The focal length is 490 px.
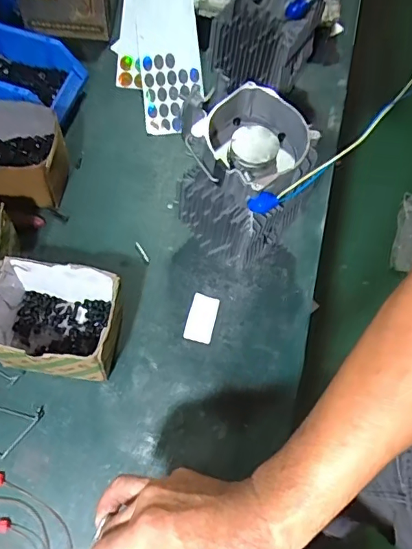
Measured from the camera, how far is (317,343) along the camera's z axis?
1497mm

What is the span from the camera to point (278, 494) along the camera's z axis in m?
0.32

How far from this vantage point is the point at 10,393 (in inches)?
22.91

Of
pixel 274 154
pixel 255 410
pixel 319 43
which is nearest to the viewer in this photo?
pixel 274 154

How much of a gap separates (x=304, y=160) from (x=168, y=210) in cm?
24.5

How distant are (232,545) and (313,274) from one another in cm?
43.6

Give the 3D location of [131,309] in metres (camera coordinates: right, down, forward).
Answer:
(-0.099, 0.047, 0.641)

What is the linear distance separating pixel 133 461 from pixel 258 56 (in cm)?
55.5

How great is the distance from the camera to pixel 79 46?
2.694 ft

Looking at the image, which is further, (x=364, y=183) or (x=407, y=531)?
(x=364, y=183)

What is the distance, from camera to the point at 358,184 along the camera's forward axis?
146.3cm

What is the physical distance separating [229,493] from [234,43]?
58.9 cm

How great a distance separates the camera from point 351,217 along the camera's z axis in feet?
4.82

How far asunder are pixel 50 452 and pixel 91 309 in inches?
7.14

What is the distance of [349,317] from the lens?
150.1 centimetres

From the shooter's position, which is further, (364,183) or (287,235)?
(364,183)

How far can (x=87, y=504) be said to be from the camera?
1.779ft

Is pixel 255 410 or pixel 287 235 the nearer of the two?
pixel 255 410

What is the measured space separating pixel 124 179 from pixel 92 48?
24.8 centimetres

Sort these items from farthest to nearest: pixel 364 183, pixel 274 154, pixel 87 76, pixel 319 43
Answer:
pixel 364 183 > pixel 319 43 > pixel 87 76 > pixel 274 154

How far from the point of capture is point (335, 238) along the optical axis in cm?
146.9

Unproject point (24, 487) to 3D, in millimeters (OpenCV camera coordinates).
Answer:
(-208, 244, 543)

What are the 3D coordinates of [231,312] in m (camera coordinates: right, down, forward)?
(0.034, 0.051, 0.656)
